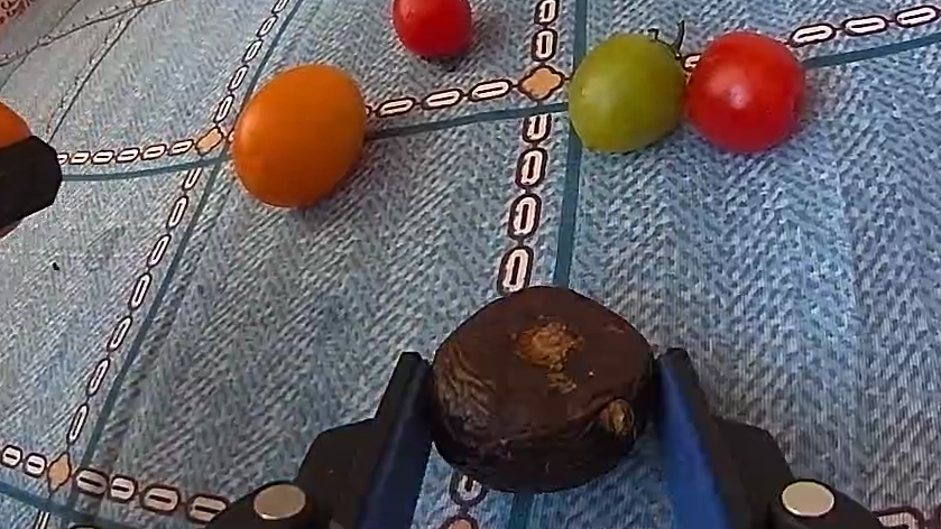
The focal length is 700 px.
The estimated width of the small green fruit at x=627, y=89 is 3 cm.
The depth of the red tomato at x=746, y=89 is 15 cm.
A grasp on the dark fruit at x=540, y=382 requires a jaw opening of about 4 cm.
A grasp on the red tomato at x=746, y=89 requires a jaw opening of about 3 cm.
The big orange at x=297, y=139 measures 4 cm across.
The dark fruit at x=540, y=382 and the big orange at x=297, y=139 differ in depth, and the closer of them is the dark fruit.
